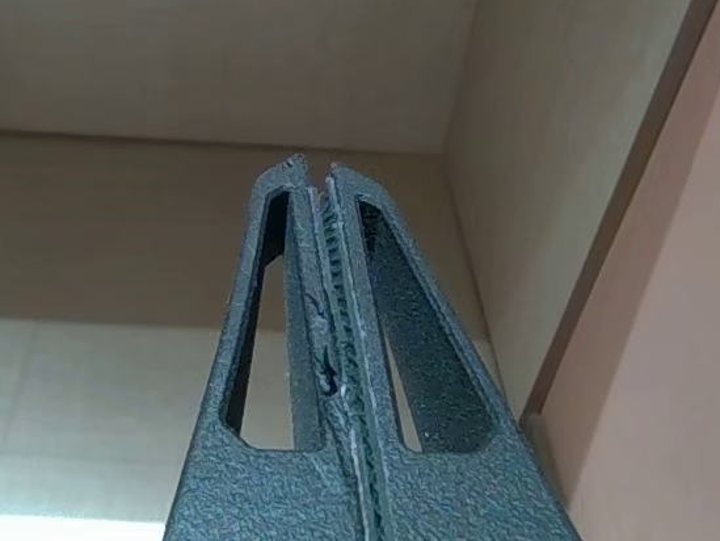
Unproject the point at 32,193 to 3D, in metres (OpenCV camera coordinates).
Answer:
(-0.464, -0.109, 1.148)

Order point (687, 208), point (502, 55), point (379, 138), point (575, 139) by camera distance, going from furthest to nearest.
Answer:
1. point (379, 138)
2. point (502, 55)
3. point (575, 139)
4. point (687, 208)

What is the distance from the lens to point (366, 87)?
124.7 centimetres

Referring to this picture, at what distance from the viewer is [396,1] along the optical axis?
3.817 feet

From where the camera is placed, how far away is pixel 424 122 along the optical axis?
1298mm

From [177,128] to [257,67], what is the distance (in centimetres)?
15.9

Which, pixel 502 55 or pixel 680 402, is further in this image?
pixel 502 55

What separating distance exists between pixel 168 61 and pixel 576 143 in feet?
2.059

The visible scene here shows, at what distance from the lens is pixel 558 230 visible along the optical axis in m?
0.864

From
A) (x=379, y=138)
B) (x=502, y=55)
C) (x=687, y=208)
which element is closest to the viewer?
(x=687, y=208)

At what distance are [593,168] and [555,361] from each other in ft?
0.683

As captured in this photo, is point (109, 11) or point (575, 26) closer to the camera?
point (575, 26)

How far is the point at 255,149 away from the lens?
1.288 meters

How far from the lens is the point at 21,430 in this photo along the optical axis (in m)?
0.885

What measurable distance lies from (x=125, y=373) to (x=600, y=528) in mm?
517

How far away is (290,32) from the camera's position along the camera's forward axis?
3.860ft

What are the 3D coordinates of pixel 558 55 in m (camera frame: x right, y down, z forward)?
(0.197, -0.219, 0.877)

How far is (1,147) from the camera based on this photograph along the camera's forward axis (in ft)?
3.967

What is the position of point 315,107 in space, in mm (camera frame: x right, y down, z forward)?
(-70, -246, 1262)

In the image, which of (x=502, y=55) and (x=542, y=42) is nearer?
(x=542, y=42)

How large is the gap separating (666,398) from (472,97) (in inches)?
23.47

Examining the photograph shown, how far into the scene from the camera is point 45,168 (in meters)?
1.189

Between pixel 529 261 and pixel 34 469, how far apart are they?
56.6 cm
